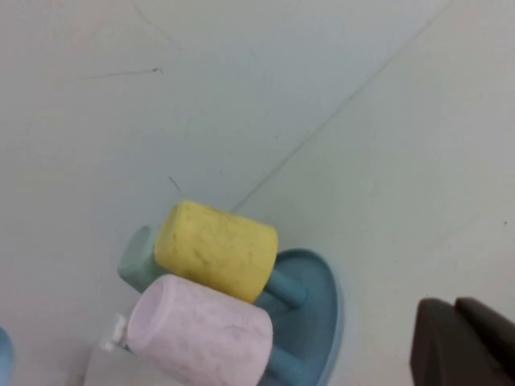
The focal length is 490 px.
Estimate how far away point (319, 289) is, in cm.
42.8
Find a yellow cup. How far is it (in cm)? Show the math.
Position in the image: (224, 251)
Opposite edges: (162, 227), (272, 269)
Span in pixels = √((272 - 162)² + (269 - 227)²) = 118 px
True span ≈ 9.5 cm
Distance from the camera = focal length × true span / span in pixels = 490 × 9.5 / 118 = 39.4 cm
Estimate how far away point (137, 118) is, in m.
0.586
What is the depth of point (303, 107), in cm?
60.1
